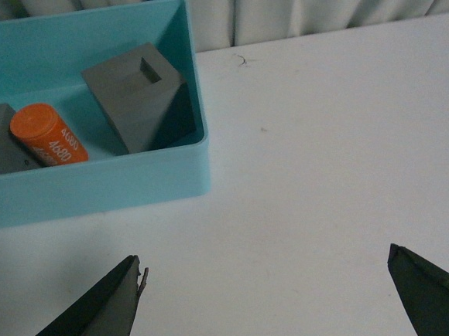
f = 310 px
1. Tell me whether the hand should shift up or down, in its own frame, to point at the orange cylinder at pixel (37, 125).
Down
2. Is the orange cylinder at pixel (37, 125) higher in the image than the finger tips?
Yes
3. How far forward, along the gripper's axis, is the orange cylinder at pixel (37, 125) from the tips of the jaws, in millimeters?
227 millimeters
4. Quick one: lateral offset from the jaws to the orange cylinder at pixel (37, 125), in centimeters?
Left 20.2 centimeters
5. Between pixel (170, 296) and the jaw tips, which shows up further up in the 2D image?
The jaw tips
